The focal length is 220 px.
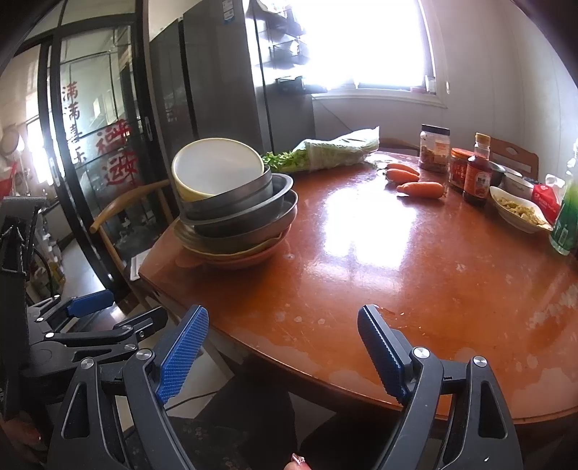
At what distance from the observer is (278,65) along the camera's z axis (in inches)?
35.63

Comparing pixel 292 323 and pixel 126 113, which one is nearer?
pixel 292 323

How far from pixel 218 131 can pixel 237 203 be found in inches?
42.68

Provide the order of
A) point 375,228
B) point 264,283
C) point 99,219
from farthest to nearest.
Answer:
point 99,219
point 375,228
point 264,283

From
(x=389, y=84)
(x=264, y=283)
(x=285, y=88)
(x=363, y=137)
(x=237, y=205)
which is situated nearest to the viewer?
(x=237, y=205)

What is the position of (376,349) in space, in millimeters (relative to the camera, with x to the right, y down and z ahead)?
(41, 45, 86)

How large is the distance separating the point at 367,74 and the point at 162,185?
1456 mm

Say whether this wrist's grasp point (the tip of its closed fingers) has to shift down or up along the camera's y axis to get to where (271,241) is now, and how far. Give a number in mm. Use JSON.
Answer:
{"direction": "up", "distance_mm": 43}

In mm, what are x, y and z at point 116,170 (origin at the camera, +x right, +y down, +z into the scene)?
(-1208, -549, 1194)

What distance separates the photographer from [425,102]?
0.977 meters

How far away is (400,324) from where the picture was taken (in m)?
0.172

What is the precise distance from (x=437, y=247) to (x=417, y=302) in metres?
0.114

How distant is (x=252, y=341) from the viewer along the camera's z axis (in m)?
0.178

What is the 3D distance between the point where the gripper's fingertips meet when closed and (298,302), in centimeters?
8.3

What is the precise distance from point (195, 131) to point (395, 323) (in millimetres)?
1399

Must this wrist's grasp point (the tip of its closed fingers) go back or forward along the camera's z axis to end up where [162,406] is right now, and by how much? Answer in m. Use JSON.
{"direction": "back", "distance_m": 0.080}

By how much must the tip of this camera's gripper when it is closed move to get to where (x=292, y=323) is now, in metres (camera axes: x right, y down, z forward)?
(0.005, 0.031, 0.062)

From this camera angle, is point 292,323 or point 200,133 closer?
point 292,323

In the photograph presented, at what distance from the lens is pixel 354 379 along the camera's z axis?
0.139 m

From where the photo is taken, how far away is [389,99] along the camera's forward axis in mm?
1087

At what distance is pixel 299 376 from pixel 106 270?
1.797 m

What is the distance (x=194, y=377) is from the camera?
83.6 centimetres

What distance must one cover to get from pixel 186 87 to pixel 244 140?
0.564 m

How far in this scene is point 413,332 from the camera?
16.2 cm

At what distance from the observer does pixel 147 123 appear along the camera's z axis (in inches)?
50.04

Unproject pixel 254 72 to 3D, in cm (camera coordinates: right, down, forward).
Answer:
(-14.2, -80.8, 79.2)

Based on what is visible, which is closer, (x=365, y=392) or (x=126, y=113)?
(x=365, y=392)
